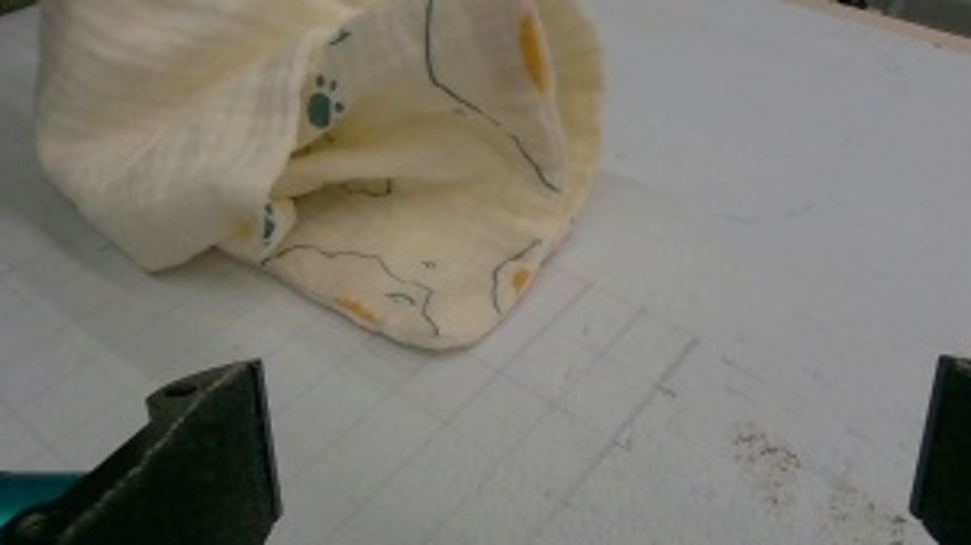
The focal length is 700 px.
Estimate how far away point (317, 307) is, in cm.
22.5
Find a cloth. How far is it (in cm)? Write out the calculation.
Position in the image: (350, 133)
Edge pixels: (43, 162), (595, 162)
Size in the image = 595 - 43 = 552 px
Physical size: about 18.7 cm
Depth = focal length * physical size / size in the image = 700 * 18.7 / 552 = 23.7 cm
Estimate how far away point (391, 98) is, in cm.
21.6
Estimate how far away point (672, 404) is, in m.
0.200
